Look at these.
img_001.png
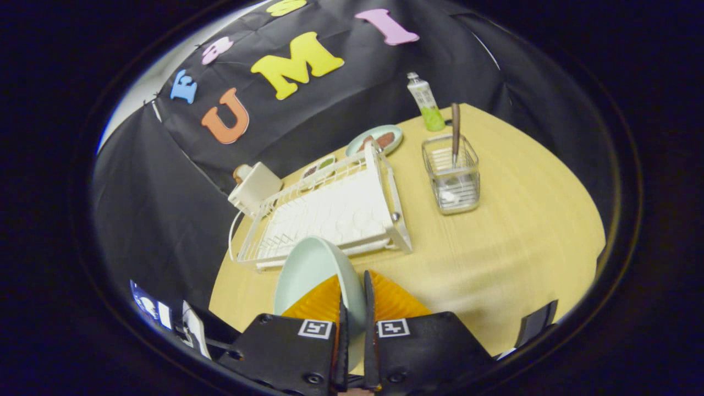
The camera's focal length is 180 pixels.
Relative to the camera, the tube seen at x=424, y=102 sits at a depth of 38 centimetres.
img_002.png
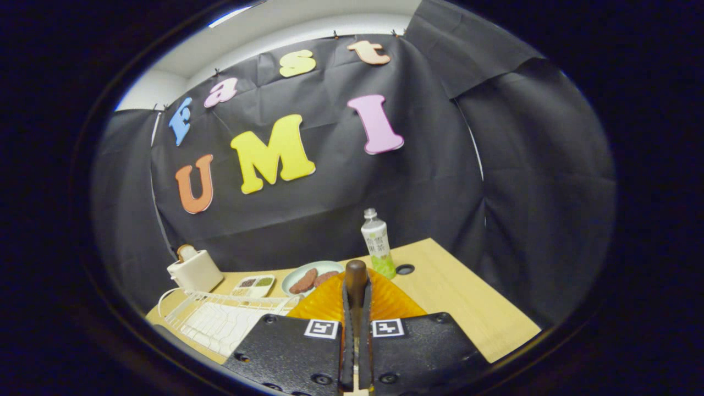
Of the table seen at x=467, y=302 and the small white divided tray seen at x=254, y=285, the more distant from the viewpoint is the small white divided tray.
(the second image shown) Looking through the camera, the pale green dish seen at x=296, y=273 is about 52 centimetres away.
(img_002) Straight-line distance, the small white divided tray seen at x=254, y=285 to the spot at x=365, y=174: 63 centimetres.
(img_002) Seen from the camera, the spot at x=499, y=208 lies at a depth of 58 centimetres.
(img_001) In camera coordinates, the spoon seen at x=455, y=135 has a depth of 22 centimetres.
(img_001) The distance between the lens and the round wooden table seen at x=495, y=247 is 17 centimetres.
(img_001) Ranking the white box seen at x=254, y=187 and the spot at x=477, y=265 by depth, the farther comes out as the white box seen at x=254, y=187.
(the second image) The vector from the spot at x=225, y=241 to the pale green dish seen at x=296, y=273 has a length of 46 centimetres.
